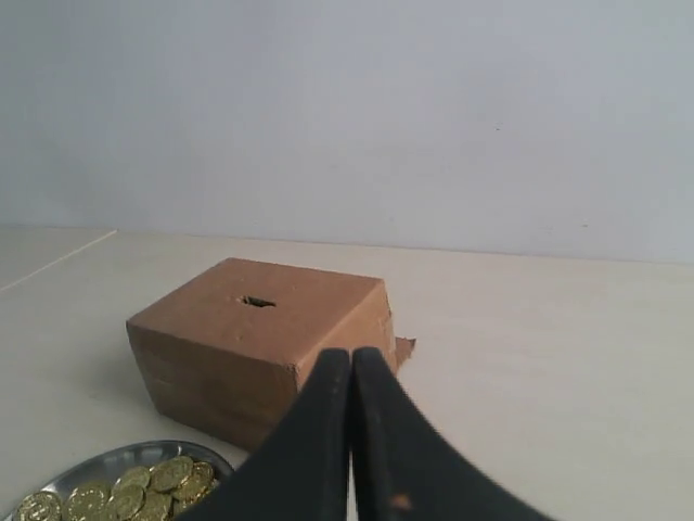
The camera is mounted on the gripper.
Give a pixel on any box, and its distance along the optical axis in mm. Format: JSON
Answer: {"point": [260, 342], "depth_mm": 409}
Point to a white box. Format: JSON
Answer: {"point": null}
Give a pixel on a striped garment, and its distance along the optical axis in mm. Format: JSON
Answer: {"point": null, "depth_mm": null}
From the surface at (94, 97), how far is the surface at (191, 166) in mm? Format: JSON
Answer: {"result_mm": 220}
